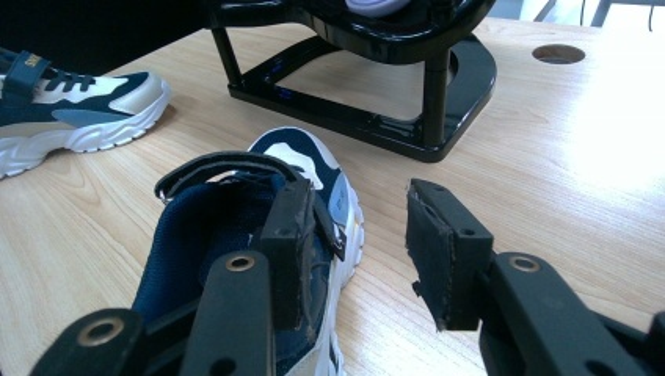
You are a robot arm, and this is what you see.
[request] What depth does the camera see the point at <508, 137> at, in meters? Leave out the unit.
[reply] 0.28
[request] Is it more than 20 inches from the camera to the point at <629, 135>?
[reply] No.
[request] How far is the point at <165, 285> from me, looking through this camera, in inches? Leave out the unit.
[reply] 4
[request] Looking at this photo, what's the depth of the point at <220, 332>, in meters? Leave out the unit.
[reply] 0.05
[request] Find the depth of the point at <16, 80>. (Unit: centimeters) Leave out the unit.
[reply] 30
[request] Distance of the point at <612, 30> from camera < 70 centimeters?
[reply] Yes.
